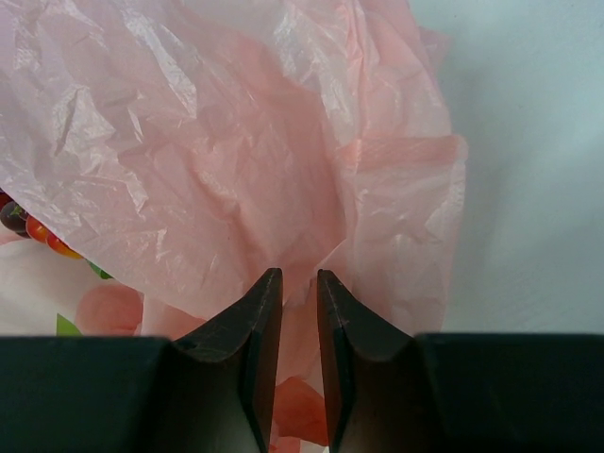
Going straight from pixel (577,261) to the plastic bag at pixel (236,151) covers 15.3 centimetres.
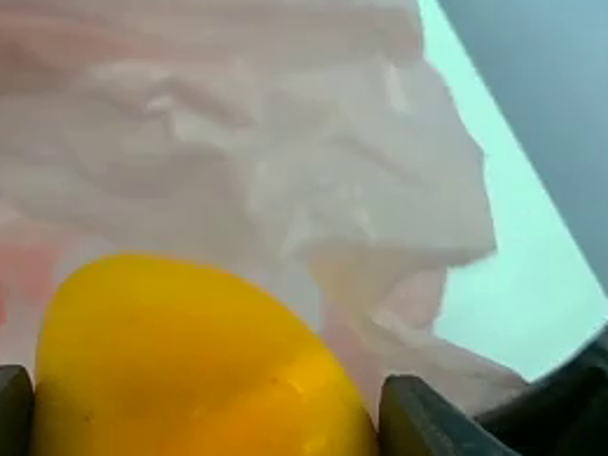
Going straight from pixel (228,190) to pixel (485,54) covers 23.5 centimetres.
